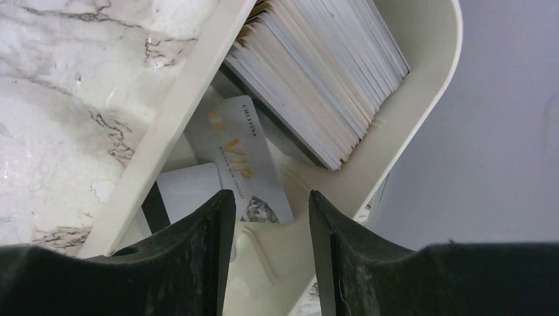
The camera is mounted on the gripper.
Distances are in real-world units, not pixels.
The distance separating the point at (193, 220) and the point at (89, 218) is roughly eleven centimetres.
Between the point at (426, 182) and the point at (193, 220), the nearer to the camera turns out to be the point at (193, 220).
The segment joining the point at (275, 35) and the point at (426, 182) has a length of twenty centimetres.
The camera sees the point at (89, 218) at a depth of seventeen centimetres.
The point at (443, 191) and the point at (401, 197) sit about four centimetres from each other.
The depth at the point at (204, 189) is eighteen centimetres.
